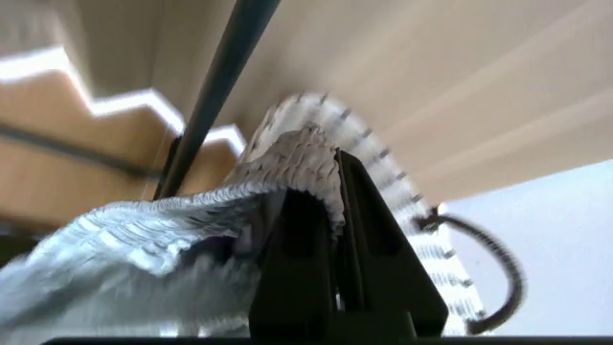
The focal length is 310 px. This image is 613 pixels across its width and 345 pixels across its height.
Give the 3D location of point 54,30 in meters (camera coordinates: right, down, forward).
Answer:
(-0.447, -0.254, 0.544)

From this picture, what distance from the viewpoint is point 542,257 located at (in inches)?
30.40

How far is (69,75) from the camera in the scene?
0.618 meters

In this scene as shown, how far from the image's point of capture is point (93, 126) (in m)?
0.614

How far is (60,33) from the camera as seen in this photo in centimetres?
55.4

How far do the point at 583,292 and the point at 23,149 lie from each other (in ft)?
3.915

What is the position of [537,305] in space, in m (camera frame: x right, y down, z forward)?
(0.575, 0.327, 0.756)

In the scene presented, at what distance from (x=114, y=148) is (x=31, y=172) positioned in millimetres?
138

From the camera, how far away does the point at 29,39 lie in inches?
21.98

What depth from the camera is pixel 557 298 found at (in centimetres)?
73.0

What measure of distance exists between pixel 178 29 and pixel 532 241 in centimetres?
95.7

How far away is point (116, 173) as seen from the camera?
0.612 m

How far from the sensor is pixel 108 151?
0.616 m

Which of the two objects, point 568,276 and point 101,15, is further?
point 568,276

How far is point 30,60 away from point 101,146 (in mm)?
206

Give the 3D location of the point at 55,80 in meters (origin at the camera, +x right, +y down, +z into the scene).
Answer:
(-0.491, -0.180, 0.601)

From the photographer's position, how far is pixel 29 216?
1.729 feet

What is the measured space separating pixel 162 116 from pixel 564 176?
97.6 centimetres

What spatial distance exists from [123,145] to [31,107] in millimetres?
164

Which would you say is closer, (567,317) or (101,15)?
(101,15)
